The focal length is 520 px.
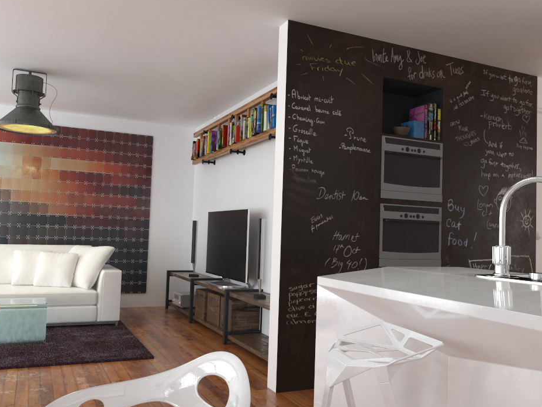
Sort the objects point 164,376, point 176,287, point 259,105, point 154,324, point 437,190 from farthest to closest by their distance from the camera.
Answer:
point 176,287 → point 154,324 → point 259,105 → point 437,190 → point 164,376

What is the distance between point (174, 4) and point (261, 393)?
8.50ft

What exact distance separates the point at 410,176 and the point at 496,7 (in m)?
1.27

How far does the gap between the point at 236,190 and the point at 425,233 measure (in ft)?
8.00

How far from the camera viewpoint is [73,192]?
6.67 metres

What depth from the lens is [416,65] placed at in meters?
4.01

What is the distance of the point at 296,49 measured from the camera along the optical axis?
357cm

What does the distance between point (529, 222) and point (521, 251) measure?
0.27m

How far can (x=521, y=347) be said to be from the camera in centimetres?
133

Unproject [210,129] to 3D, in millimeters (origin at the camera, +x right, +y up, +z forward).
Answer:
(-738, 902, 6359)

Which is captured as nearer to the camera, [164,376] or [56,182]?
[164,376]

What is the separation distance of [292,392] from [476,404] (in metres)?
2.06

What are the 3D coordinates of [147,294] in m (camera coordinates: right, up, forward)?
(-1.68, -1.23, 7.02)

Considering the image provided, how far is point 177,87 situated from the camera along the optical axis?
533 cm

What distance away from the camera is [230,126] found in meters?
5.60

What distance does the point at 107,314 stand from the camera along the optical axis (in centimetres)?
542

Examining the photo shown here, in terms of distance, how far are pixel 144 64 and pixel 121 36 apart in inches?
25.9

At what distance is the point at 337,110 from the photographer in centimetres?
369

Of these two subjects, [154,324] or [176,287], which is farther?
[176,287]

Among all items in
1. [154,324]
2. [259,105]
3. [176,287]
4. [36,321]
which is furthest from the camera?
[176,287]

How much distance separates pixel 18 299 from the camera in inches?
190

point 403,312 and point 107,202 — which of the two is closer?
point 403,312

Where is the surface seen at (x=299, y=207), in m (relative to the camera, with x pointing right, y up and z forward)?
(0.20, -0.03, 3.53)
